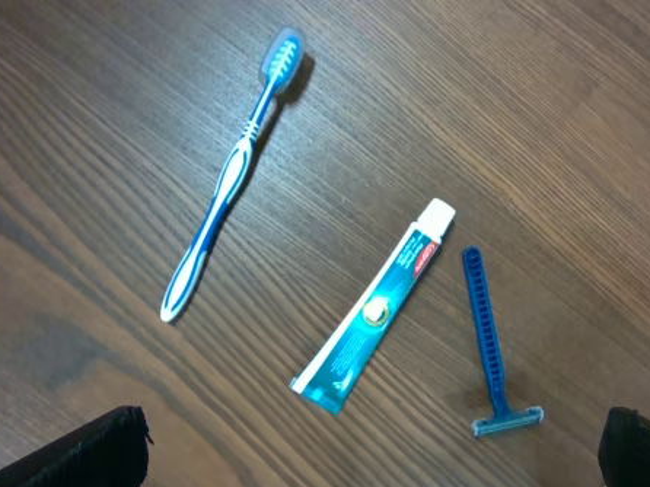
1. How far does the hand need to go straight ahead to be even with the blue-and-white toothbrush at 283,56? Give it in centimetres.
22.6 centimetres
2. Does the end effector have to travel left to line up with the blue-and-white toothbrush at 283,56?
yes
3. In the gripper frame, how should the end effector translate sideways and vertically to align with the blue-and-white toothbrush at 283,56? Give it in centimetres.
left 5.4 centimetres and up 6.0 centimetres
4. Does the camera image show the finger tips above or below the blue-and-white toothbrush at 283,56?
below
